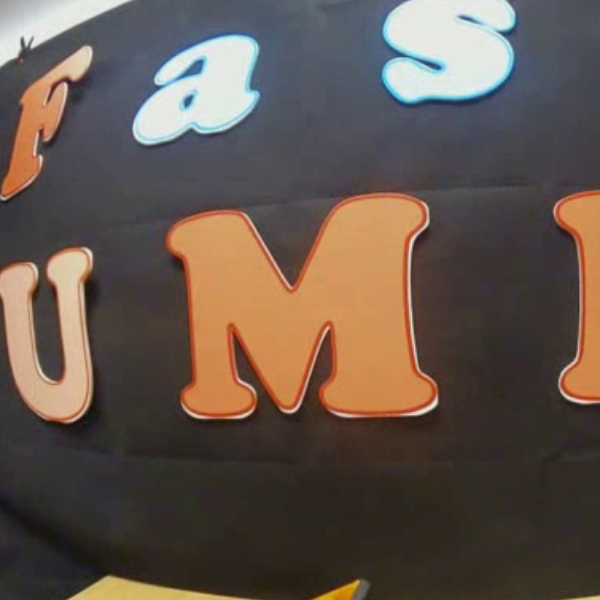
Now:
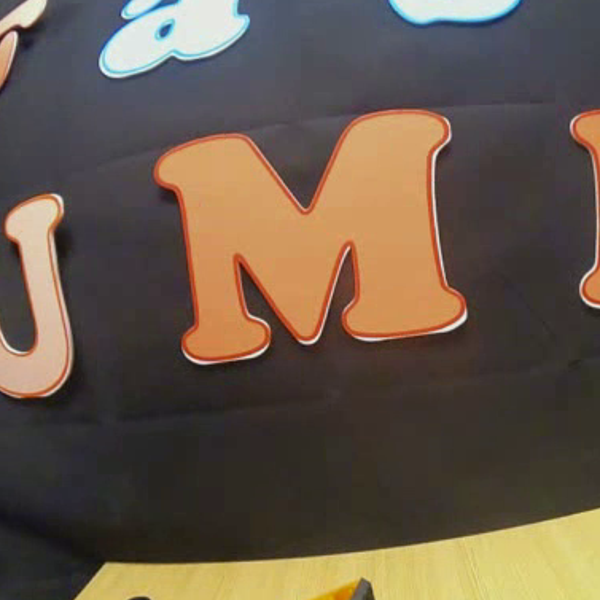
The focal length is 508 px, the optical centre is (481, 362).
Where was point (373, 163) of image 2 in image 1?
[353, 247]
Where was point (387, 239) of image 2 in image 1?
[363, 322]
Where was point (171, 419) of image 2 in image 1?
[170, 461]
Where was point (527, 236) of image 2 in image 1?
[504, 323]
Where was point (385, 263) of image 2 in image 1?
[361, 345]
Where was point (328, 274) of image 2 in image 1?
[308, 351]
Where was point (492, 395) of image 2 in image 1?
[462, 478]
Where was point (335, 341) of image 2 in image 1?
[313, 413]
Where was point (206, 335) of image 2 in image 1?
[201, 392]
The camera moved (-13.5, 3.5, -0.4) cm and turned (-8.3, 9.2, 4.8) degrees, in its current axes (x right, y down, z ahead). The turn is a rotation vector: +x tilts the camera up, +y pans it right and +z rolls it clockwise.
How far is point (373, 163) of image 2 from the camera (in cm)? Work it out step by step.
In image 1: (353, 247)
Lens distortion: too large to triangulate
Depth ≈ 53.0 cm
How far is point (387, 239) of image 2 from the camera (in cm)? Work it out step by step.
In image 1: (363, 322)
Lens distortion: too large to triangulate
Depth ≈ 56.2 cm
